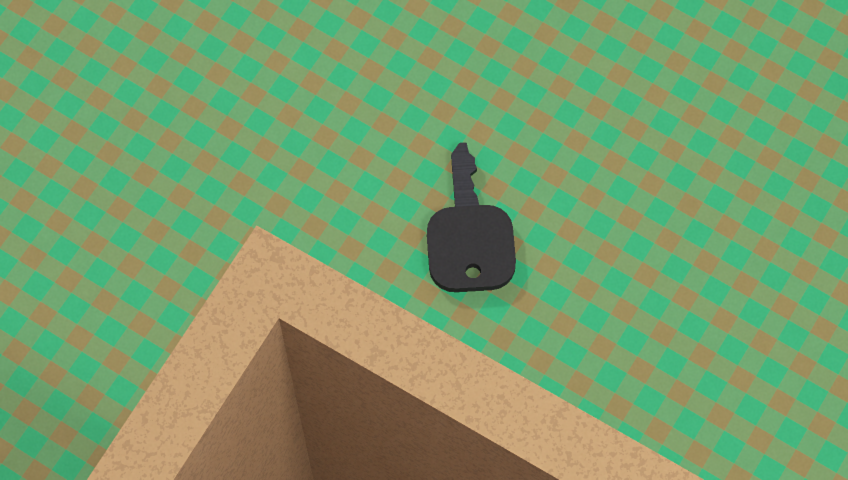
The real-world distance between the point at x=499, y=276 and the key seen at x=469, y=236 is approximately 0.5 inches.
The distance from the camera to the key seen at x=469, y=236 comes out to 19.0 inches.
The camera is separated from the point at x=319, y=430 by 11.6 inches.
From the lens, the point at x=499, y=276 is about 18.9 inches away.
Between the point at x=473, y=361 and the point at x=320, y=158, the nearer to the camera turns out to be the point at x=473, y=361.
